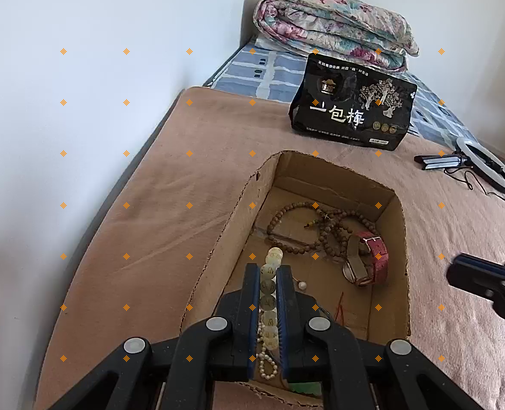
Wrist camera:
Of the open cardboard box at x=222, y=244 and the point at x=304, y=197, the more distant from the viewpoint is the point at x=304, y=197.
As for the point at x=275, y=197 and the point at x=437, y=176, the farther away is the point at x=437, y=176.
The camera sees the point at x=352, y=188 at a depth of 32 cm.
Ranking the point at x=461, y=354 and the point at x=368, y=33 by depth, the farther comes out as the point at x=368, y=33.
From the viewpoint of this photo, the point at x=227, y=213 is 32 cm away.
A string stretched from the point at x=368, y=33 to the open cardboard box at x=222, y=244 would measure 112 cm.
